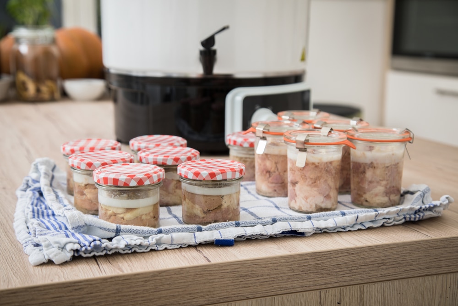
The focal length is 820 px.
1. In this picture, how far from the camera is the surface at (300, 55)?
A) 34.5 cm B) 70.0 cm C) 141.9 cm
C
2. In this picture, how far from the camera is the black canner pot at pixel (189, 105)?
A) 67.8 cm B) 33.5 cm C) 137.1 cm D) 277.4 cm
C
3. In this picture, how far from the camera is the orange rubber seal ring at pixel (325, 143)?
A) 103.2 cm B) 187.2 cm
A
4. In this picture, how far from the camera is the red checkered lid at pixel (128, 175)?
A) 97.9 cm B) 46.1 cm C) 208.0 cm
A
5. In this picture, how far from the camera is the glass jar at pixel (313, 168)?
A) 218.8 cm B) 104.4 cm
B
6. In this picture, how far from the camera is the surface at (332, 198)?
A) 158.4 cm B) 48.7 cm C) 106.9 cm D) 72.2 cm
C
